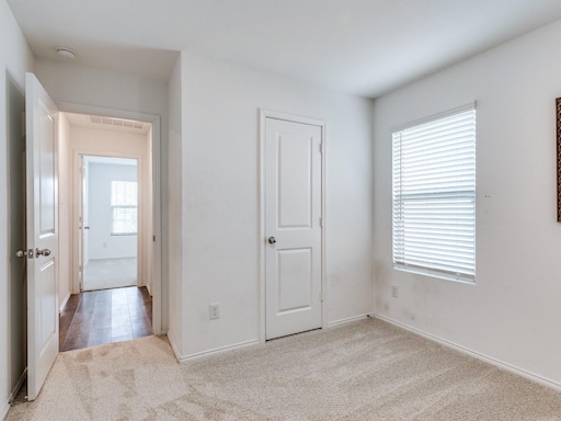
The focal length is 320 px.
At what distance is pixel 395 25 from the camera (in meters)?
2.17

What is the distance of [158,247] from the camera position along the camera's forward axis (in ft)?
10.7

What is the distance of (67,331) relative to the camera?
3331 mm

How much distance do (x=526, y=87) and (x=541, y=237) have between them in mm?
1066

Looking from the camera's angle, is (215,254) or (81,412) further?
(215,254)

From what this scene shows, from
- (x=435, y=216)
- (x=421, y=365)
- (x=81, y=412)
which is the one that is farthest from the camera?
(x=435, y=216)

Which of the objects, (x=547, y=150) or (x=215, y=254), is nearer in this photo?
(x=547, y=150)

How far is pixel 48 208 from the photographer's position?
97.3 inches

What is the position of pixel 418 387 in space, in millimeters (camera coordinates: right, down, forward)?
(930, 1192, 2102)

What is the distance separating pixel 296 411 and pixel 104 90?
119 inches

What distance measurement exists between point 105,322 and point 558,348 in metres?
4.03

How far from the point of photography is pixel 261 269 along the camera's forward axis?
293 centimetres

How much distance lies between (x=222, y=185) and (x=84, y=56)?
152 cm

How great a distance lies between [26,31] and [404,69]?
2907mm

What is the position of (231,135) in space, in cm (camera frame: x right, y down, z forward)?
(-41, -64, 282)

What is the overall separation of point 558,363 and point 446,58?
2381mm

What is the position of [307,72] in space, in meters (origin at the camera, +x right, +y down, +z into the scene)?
(0.26, -1.26, 2.99)

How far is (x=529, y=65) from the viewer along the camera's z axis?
2192 mm

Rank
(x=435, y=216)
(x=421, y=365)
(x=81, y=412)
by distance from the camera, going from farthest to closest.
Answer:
(x=435, y=216) > (x=421, y=365) > (x=81, y=412)

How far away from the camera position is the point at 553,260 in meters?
2.06

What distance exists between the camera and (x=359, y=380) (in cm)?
221

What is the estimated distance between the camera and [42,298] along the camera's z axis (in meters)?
2.26

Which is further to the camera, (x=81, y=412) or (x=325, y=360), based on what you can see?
(x=325, y=360)
